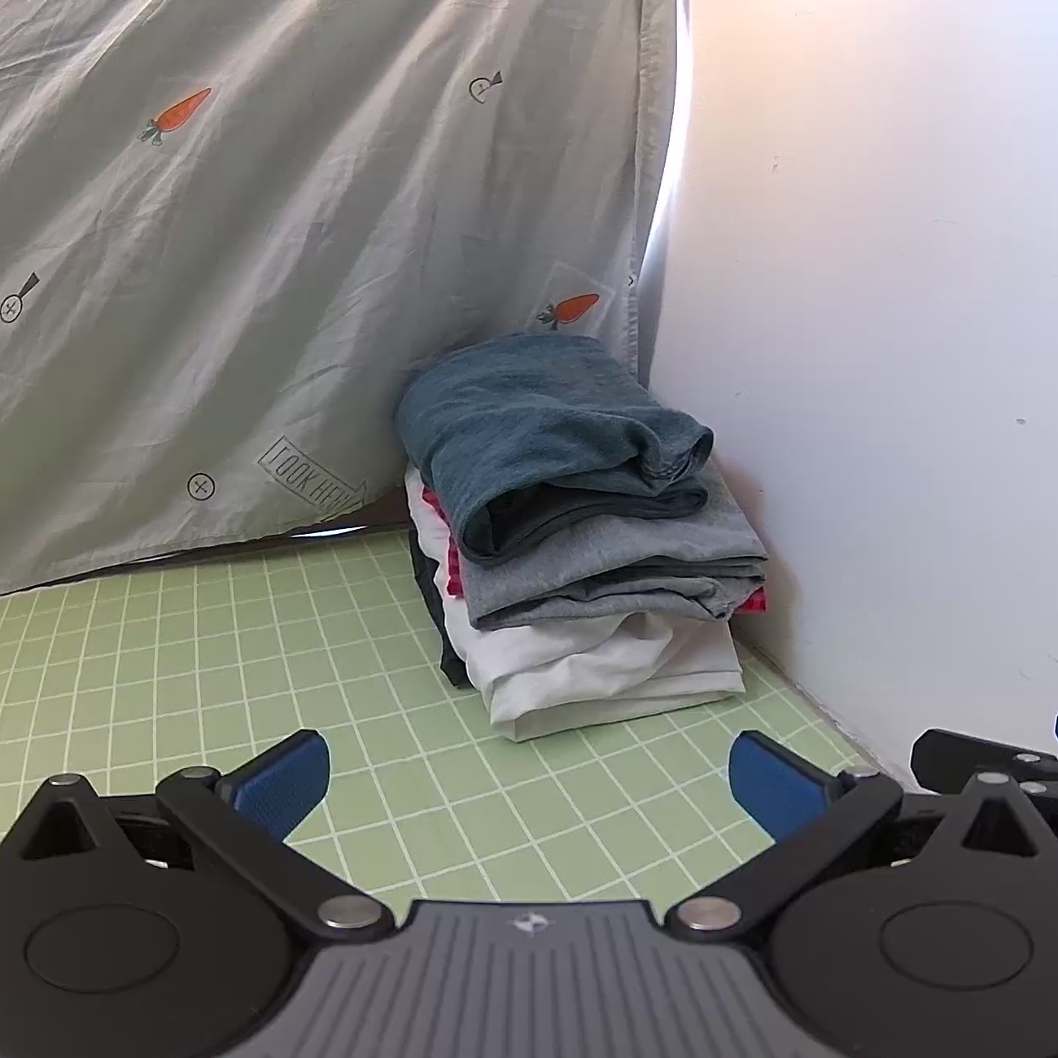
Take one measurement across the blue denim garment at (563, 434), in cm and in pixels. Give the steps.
Physical span: about 20.0 cm
Edges: (420, 471), (667, 408)
Span in the image = sqrt((667 - 420)^2 + (471 - 408)^2) = 255 px
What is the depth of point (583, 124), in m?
0.417
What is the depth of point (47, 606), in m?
0.447
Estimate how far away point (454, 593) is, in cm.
43.2
